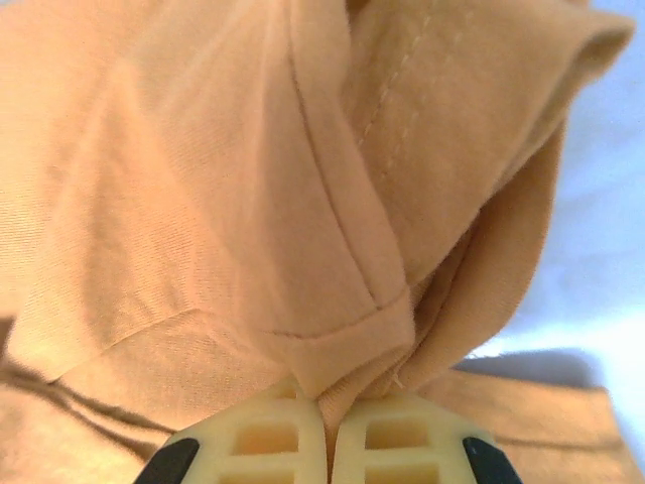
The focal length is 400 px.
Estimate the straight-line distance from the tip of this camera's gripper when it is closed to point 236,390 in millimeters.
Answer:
22

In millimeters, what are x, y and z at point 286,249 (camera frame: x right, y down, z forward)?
(-6, 1, 72)

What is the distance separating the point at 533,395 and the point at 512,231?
0.055 metres

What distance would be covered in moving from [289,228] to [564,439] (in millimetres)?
101

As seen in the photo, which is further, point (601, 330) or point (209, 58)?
point (601, 330)

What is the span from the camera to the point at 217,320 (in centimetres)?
9.4

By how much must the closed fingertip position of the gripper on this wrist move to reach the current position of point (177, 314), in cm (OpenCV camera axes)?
(-3.6, -1.9, 0.3)

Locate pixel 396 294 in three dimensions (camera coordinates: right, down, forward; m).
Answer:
(0.013, 0.009, 0.072)

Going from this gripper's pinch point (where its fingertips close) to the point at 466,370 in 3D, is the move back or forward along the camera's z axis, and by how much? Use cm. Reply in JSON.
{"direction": "forward", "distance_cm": 1.9}

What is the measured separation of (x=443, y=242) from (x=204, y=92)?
0.056m

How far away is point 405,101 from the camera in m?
0.075

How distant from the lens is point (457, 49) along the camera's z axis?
74 millimetres

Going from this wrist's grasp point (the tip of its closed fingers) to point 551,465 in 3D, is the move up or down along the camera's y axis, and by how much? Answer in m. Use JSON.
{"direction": "down", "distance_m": 0.026}

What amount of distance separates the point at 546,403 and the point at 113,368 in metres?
0.116

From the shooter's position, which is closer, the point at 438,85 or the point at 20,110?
the point at 438,85

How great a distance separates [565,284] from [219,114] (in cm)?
9.7

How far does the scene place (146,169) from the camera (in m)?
0.089

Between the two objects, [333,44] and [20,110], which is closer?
[333,44]

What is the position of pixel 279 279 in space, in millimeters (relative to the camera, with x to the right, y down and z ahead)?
(-8, 6, 72)

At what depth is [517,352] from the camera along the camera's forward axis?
4.33 inches

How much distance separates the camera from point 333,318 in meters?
0.071

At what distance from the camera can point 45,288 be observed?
0.304 feet

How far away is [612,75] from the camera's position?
0.095m

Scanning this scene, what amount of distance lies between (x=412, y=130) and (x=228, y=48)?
4.0 cm

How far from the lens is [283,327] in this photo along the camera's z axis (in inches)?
2.87
